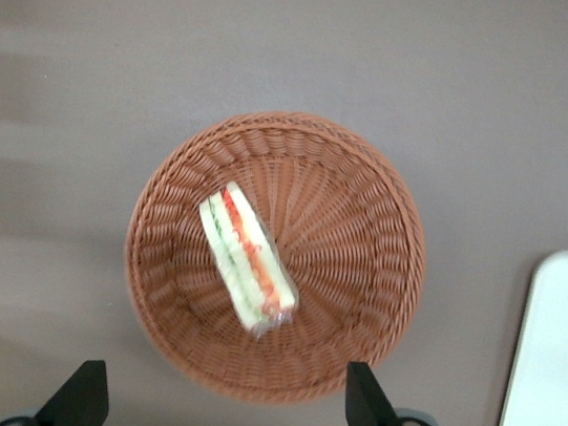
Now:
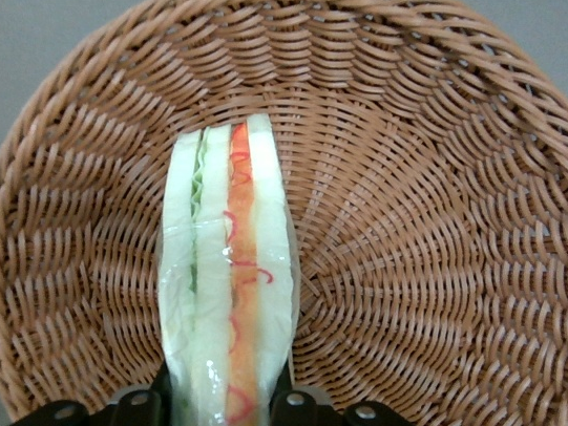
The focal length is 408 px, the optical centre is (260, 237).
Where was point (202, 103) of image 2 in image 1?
[204, 183]
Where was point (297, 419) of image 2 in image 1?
on the gripper
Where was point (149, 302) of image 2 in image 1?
[211, 287]
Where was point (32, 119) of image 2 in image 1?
[137, 219]
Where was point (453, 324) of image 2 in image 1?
[360, 243]
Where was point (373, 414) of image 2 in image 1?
on the gripper
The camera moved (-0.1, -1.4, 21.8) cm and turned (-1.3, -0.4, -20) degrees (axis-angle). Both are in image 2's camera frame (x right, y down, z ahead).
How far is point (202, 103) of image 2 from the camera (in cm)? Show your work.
Same point in image 1: (204, 183)
Lens distortion: small
Without the rotation = (204, 183) rotated by (1.3, 0.4, 20) degrees = (230, 158)
Shift in y = 158 - 103 = 55 px
Pixels from centre = 158 - 237 = -79 px
Depth = (focal length * move down - pixels from centre * move ahead) / shift = (408 * (-1.4) - (-79) * 21.8) / 55 = (-571.2 - (-1722.2)) / 55 = 1151 / 55 = 20.9 cm
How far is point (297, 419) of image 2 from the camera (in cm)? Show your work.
Same point in image 1: it moves with the camera, so can't triangulate
Estimated depth ≈ 10.7 cm
